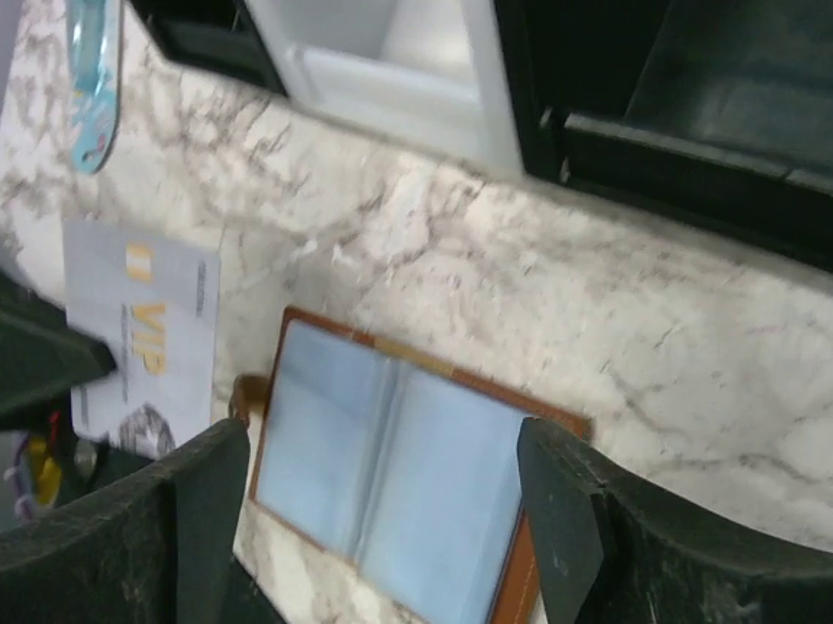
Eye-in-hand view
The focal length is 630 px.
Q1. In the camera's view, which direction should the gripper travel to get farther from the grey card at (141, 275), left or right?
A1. right

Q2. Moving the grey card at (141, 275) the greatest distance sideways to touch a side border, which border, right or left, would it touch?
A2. right

